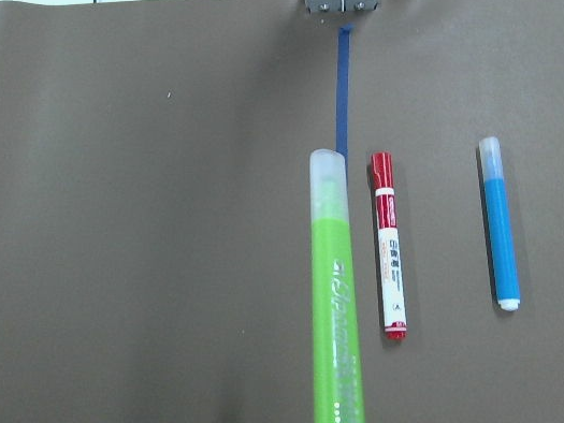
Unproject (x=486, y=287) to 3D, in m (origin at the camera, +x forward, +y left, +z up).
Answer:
(0.371, -0.154, -0.057)

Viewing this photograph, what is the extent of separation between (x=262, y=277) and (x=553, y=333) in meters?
0.219

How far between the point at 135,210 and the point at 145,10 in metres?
0.213

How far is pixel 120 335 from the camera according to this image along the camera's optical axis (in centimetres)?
39.9

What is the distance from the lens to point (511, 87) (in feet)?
1.369

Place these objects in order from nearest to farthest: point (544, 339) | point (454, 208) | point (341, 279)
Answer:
point (341, 279)
point (544, 339)
point (454, 208)

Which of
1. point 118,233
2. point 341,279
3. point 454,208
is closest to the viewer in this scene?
point 341,279

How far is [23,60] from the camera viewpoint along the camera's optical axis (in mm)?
499

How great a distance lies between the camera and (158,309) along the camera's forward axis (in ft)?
1.317

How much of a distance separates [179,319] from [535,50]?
379 millimetres

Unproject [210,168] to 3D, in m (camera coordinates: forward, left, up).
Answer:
(0.434, 0.063, 0.038)

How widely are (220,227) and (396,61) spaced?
0.215 meters

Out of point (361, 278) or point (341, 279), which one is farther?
point (361, 278)

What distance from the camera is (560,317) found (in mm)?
357

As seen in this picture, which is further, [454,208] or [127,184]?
[127,184]

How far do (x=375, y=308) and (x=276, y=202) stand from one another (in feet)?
0.386

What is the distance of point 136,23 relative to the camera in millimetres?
494

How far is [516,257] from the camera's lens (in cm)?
37.4

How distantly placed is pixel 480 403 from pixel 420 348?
0.054 meters

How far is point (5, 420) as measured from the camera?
391 mm

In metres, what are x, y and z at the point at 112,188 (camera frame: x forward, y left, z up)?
(0.441, 0.149, 0.020)

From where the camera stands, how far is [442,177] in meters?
0.402

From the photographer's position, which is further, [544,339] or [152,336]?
[152,336]
